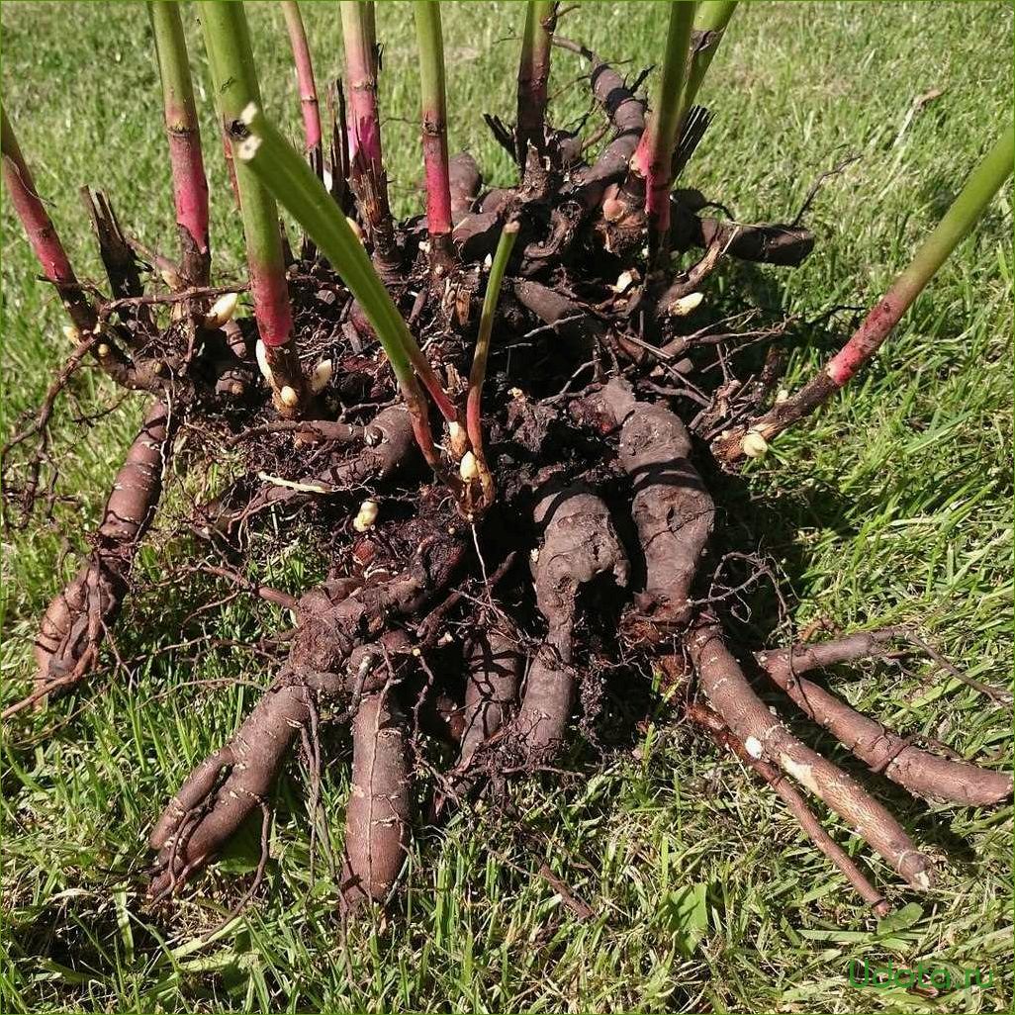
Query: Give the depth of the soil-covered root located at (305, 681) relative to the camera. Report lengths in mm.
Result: 519 mm
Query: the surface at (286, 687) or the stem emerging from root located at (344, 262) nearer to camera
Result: the stem emerging from root located at (344, 262)
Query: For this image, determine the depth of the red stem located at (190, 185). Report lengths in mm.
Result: 559 mm
